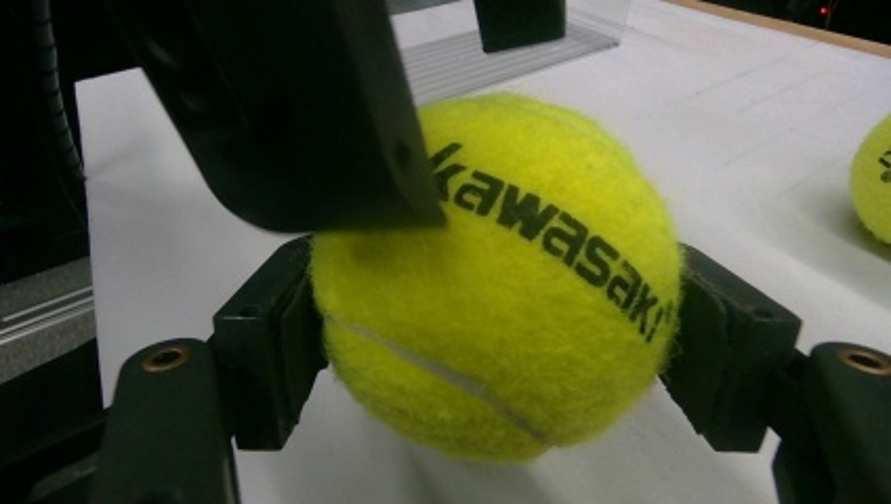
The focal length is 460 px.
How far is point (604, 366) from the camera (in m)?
0.054
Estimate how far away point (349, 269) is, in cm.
5.5
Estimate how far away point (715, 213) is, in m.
0.204
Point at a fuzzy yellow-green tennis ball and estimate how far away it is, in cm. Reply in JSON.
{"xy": [499, 313], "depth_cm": 5.0}
